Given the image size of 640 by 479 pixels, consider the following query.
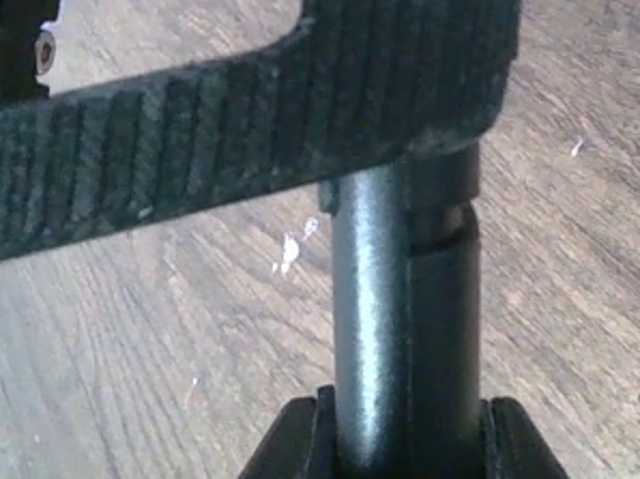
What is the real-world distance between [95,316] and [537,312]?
28.1 centimetres

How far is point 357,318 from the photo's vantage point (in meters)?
0.07

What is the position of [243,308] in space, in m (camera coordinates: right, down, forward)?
(-0.030, 0.027, 0.355)

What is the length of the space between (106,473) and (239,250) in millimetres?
135

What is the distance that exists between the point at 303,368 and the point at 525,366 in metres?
0.10

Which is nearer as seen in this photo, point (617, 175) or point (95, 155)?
point (95, 155)

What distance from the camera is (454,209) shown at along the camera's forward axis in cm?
6.9

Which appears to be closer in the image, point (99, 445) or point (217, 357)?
point (217, 357)

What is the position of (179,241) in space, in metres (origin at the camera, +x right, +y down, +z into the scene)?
(-0.064, 0.000, 0.404)

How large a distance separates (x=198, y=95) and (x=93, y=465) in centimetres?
40.4

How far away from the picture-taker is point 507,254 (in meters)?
0.25

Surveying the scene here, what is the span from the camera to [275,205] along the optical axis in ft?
1.14

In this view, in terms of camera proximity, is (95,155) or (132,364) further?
(132,364)

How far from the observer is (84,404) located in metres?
0.45

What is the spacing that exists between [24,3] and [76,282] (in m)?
0.39

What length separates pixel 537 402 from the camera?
0.771ft

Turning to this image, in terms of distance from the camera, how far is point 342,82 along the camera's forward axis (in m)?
0.06

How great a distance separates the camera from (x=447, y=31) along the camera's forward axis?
59 millimetres

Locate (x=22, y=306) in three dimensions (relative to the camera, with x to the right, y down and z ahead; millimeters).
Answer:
(-177, 38, 536)

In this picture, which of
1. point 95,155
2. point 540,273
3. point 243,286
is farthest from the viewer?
point 243,286

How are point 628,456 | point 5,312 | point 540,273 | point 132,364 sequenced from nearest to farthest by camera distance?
point 628,456 → point 540,273 → point 132,364 → point 5,312

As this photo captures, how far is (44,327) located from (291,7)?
0.817 ft

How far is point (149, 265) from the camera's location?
42.4 centimetres
